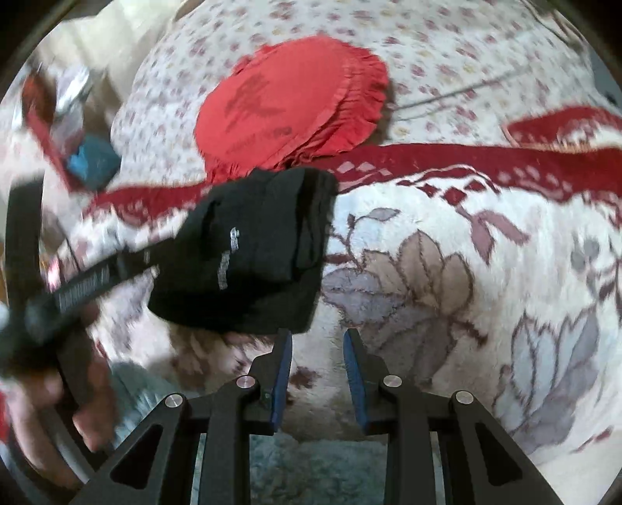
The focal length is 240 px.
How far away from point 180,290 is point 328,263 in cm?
14.8

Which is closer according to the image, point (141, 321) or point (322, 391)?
point (322, 391)

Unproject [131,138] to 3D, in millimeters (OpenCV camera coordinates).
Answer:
(-666, -505, 582)

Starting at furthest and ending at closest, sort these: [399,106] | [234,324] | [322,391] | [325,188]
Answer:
[399,106] > [325,188] > [234,324] > [322,391]

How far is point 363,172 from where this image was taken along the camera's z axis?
0.277 metres

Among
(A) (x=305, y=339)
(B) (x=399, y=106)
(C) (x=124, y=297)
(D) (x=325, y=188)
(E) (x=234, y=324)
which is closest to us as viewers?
(A) (x=305, y=339)

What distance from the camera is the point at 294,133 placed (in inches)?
13.46

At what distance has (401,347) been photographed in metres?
0.161

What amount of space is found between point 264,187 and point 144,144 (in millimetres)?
724

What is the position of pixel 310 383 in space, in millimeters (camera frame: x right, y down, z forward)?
(-2, 84, 174)

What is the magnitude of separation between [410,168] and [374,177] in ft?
0.171

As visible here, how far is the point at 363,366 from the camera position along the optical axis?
89 millimetres

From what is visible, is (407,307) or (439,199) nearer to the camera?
(407,307)

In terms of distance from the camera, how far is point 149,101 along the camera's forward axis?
50.2 centimetres

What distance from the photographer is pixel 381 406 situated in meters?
0.069

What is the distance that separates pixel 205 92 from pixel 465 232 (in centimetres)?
71.9

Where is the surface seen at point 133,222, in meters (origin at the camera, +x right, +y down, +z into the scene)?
(-0.450, -0.134, 0.466)

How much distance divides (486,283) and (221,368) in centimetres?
24.9

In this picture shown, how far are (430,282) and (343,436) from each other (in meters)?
0.138

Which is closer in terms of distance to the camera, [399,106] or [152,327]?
[152,327]

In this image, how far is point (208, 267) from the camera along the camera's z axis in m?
0.209

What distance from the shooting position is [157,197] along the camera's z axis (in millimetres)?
500

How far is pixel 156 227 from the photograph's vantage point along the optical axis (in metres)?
0.436
